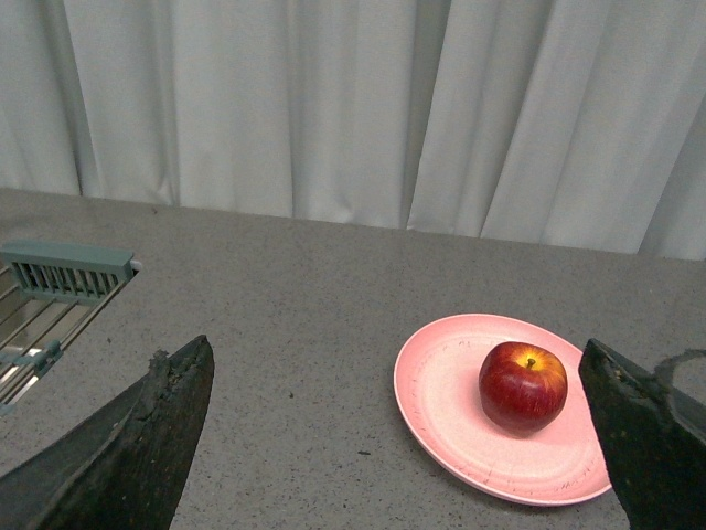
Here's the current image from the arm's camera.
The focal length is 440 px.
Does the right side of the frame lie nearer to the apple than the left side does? yes
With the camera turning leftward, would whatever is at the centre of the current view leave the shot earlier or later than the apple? later
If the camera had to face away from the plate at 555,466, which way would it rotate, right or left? left
